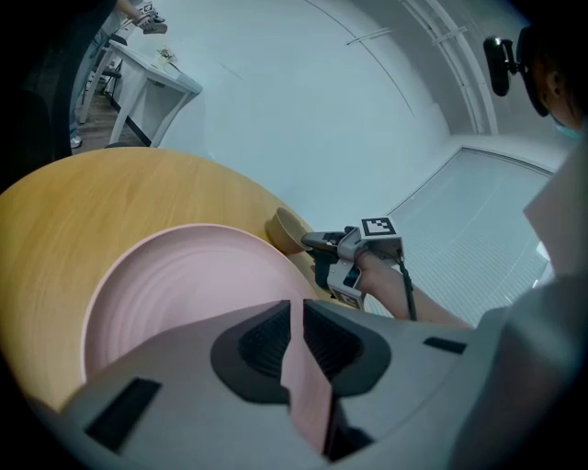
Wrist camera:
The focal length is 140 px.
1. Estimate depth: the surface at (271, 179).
111.9cm
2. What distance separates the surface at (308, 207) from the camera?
125.2cm
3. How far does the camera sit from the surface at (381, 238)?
20.4cm
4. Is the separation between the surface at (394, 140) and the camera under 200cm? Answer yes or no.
yes
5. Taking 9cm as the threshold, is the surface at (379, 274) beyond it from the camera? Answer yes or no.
yes
